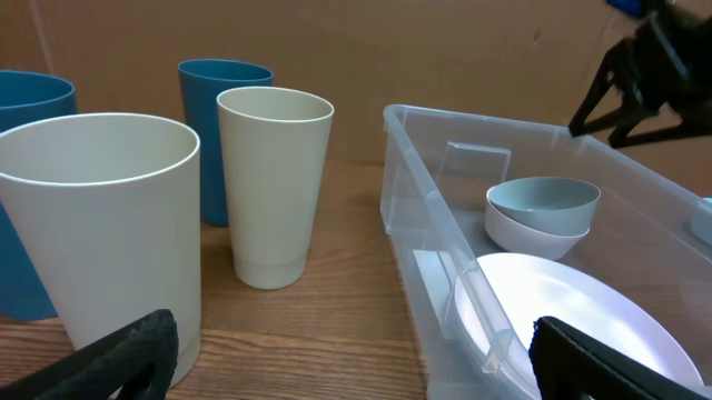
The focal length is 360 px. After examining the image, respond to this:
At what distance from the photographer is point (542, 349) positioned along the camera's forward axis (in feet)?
0.297

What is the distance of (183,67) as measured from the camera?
1.133ft

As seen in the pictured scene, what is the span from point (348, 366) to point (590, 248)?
35.2 cm

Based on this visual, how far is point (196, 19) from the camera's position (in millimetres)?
504

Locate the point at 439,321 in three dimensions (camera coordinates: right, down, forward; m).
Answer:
(0.058, 0.085, 0.253)

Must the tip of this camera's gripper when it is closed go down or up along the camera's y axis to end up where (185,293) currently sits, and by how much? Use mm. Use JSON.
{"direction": "down", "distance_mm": 20}

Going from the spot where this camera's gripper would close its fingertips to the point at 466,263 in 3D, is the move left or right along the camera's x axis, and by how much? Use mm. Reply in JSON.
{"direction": "right", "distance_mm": 63}

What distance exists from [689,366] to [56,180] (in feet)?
1.486

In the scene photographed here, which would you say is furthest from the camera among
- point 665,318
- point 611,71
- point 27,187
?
point 665,318

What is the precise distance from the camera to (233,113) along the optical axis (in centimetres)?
24.7

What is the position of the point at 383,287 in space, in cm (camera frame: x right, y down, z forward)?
(2.6, 8.6, 36.0)

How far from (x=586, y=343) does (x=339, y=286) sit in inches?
11.39

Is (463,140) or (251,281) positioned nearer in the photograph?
(251,281)

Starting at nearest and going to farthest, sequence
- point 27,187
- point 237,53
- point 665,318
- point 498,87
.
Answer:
point 27,187 < point 665,318 < point 237,53 < point 498,87

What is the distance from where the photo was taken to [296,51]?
0.531 meters

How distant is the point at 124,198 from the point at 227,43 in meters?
0.445

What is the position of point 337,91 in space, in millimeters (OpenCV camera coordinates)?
(-31, -171, 563)

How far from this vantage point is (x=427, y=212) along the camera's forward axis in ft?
0.835

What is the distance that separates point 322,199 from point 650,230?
0.374 m

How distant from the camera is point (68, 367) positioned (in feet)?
0.207

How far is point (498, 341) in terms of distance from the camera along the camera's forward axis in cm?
15.9

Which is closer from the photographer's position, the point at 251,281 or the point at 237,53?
the point at 251,281

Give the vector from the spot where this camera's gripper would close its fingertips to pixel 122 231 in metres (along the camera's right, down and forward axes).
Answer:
(-0.103, -0.020, 0.064)

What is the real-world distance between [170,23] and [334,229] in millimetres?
377

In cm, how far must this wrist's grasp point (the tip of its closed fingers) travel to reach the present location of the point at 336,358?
20.7

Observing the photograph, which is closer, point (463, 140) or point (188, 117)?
point (188, 117)

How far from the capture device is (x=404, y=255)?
366 mm
